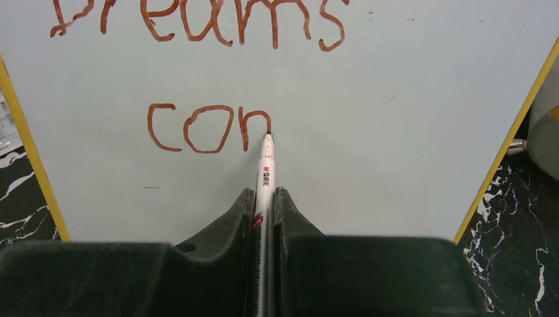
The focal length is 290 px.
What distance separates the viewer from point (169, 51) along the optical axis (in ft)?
0.550

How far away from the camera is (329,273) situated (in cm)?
3.2

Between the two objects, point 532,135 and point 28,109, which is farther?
point 532,135

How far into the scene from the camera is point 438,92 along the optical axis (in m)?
0.198

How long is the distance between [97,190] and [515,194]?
49.4 cm

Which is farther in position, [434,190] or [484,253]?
[484,253]

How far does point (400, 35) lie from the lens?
0.581ft

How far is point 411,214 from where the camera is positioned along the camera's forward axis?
0.252 metres

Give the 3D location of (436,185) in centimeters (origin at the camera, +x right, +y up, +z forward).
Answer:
(13.2, -2.1, 23.9)

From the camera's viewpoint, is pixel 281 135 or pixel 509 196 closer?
pixel 281 135

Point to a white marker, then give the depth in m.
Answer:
(265, 168), 0.153 m

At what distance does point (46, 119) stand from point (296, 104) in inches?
6.27

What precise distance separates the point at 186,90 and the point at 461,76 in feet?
0.606

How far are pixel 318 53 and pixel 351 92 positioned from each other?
0.116 feet

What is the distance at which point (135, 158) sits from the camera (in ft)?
0.650

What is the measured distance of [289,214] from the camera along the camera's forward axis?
0.104m

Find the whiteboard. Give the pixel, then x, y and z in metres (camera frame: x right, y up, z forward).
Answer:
(395, 132), at (0.085, 0.021, 0.210)

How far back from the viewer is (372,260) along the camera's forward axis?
32mm

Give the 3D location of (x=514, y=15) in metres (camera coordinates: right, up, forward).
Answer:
(0.148, 0.092, 0.178)
